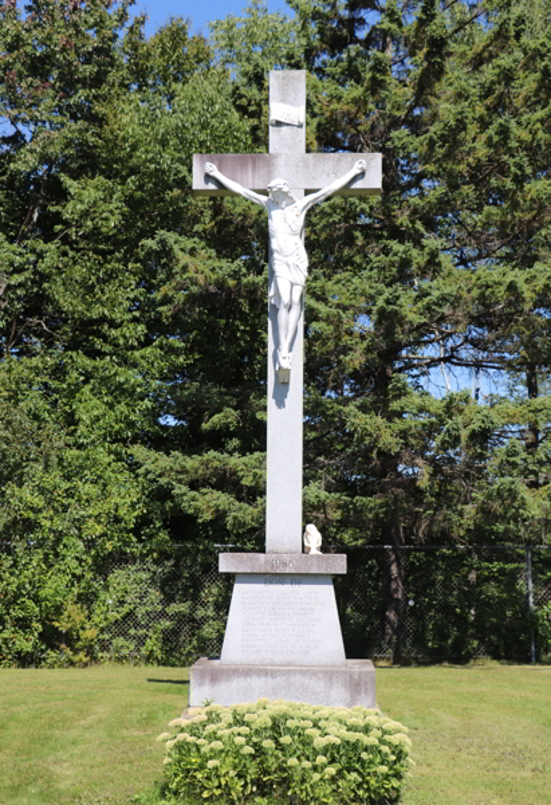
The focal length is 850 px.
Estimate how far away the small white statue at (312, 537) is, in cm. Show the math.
Edges: (312, 523), (312, 555)
True size ≈ 28.3 cm
Apparent size = 555 − 523 = 32 px
Distance = focal length × true size ÷ apparent size = 850 × 28.3 ÷ 32 = 751.7 cm
